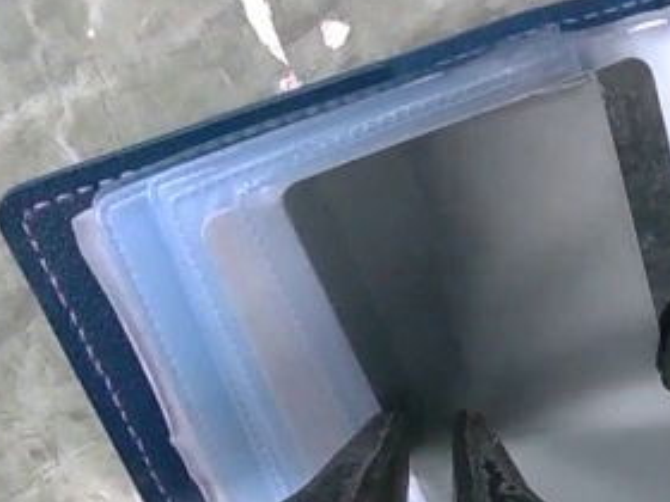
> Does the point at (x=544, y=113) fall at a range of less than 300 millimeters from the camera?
Yes.
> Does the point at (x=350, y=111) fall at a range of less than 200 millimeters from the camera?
Yes.
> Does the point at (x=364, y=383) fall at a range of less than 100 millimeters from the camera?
No.
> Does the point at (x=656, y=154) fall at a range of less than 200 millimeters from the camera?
Yes.
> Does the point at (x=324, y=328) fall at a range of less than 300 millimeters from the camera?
Yes.
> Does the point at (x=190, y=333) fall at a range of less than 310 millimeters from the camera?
Yes.
